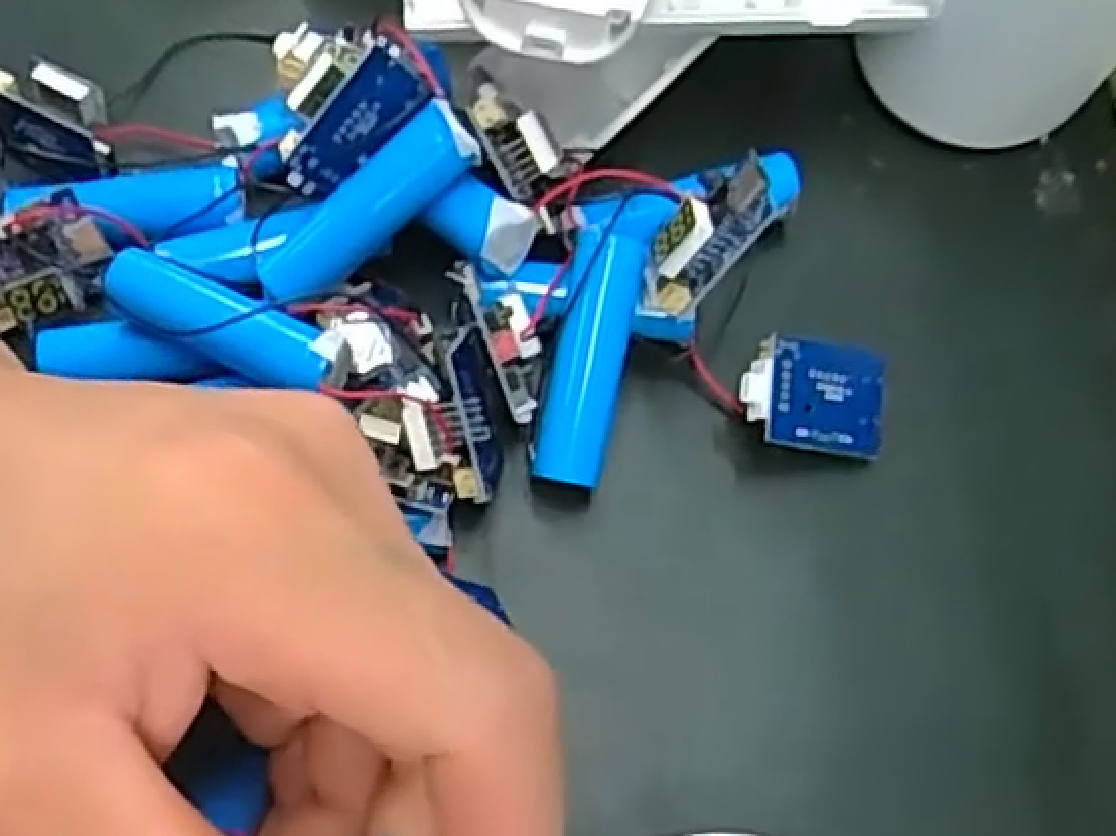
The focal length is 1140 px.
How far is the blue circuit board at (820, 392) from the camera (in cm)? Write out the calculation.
Endpoints: (738, 398), (885, 398)
Real span ≈ 3.0 cm
Span in pixels = 885 - 738 = 147 px
Distance from the camera = focal length × real span / span in pixels = 1140 × 3.0 / 147 = 23.3 cm
